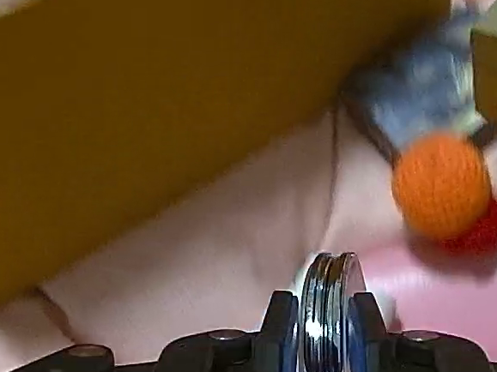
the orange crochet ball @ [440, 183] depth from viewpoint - 26.4 cm
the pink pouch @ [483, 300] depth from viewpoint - 27.6 cm
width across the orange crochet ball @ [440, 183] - 4.1 cm
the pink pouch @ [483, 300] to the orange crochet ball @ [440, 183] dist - 5.9 cm
